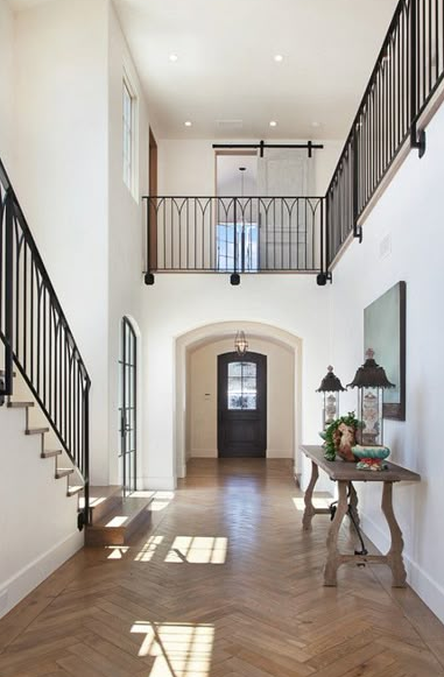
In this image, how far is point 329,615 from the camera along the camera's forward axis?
3.63 meters

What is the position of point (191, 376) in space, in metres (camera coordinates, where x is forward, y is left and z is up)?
(13.70, 0.65, -0.83)

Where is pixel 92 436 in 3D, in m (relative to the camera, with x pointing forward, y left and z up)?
(6.58, 1.34, -1.01)

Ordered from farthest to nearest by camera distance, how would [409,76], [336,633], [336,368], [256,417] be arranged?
[256,417], [336,368], [409,76], [336,633]

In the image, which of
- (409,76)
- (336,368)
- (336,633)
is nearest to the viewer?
(336,633)

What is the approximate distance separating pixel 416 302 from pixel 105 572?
2.88 m

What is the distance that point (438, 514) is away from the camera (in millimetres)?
3607

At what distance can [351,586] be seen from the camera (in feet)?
13.7

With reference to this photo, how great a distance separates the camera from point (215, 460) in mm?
12848

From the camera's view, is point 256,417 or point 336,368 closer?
point 336,368

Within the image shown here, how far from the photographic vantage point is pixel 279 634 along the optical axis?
334 centimetres

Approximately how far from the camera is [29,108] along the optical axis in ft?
22.8

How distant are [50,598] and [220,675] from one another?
154 cm

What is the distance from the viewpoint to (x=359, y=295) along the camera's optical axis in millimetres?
6456

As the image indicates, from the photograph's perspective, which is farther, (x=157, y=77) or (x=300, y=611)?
(x=157, y=77)

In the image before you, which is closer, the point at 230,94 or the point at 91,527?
the point at 91,527

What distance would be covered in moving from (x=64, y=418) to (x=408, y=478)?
300cm

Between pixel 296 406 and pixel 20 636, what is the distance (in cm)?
710

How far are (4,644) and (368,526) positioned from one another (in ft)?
11.4

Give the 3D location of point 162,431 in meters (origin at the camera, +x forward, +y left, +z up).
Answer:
(9.04, 0.84, -1.33)

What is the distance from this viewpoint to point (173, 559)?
194 inches

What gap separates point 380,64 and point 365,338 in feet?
7.79

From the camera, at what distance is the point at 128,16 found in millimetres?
7467
